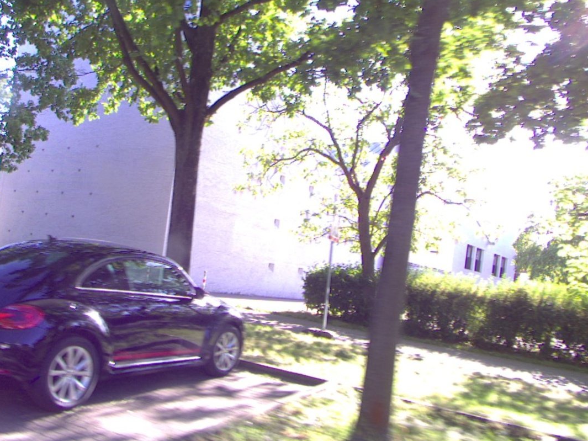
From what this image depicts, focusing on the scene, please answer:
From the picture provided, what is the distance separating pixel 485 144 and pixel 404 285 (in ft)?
9.86

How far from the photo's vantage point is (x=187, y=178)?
35.6 ft

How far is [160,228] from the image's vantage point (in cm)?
2227

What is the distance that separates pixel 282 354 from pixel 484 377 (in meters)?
3.77

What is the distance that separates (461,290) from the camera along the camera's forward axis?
16.5 meters

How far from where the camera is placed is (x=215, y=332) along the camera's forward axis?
6.50 m

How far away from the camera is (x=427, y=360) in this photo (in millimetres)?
11379

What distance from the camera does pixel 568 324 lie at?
1497 centimetres

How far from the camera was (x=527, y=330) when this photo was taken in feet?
49.9

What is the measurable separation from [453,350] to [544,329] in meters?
2.73

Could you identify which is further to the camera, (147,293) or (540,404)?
(540,404)

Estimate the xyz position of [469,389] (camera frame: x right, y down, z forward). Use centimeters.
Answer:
(266, 250, 851)

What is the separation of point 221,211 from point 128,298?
19.5 metres

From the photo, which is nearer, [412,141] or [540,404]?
[412,141]

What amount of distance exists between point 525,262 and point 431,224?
105 ft

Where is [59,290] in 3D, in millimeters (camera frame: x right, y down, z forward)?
(-2043, 580, 4551)

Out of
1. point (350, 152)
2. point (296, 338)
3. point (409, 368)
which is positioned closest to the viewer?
point (409, 368)

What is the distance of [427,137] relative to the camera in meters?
4.62

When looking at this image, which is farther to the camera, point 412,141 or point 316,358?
point 316,358

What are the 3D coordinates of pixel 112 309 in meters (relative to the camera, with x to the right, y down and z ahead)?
(-1.70, 0.80, 4.92)

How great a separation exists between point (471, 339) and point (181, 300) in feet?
38.9

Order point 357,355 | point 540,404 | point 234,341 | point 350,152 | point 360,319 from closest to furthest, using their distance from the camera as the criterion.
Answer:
point 234,341 → point 540,404 → point 357,355 → point 360,319 → point 350,152

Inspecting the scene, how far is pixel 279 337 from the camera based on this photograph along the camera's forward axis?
1085cm
